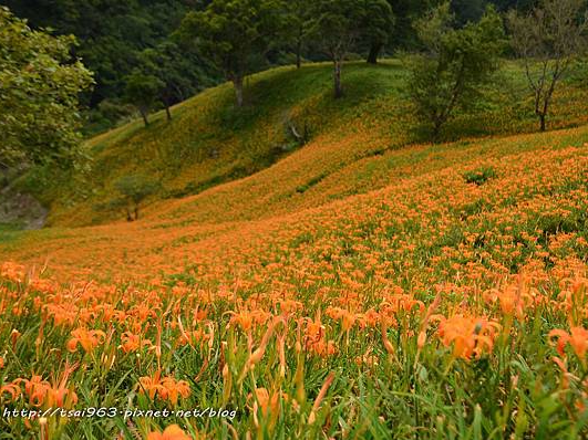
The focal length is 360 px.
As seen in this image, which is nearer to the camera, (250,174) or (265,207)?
(265,207)

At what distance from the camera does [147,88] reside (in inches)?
1638

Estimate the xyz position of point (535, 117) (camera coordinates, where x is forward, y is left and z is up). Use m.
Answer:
(20.54, -13.96, 5.93)

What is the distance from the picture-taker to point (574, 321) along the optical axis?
142 centimetres

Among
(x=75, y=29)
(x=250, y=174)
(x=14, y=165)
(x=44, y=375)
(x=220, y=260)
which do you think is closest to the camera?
(x=44, y=375)

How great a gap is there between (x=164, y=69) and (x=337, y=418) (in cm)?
7865

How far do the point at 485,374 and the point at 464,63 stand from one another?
926 inches

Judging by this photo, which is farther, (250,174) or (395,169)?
(250,174)

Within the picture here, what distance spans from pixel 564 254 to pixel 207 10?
40.8 m

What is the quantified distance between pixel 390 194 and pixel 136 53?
7334cm

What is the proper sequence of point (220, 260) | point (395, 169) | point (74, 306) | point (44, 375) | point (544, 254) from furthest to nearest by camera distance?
point (395, 169) > point (220, 260) > point (544, 254) > point (74, 306) > point (44, 375)

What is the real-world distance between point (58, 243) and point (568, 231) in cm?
2240

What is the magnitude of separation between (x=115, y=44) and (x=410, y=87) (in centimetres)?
6875

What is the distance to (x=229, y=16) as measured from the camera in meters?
36.2

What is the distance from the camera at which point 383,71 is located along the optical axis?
117 ft

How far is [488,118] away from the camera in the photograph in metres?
22.5

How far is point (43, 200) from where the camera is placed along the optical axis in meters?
40.6

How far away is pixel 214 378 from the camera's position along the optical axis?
1.67 metres

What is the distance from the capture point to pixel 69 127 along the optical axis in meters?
8.16

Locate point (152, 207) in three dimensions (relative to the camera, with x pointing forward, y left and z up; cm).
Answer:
(3109, 1217, 110)

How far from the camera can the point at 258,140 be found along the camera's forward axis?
33342mm

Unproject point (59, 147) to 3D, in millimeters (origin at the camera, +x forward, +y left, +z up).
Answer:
(7957, 5137, 1589)

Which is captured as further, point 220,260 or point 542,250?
point 220,260
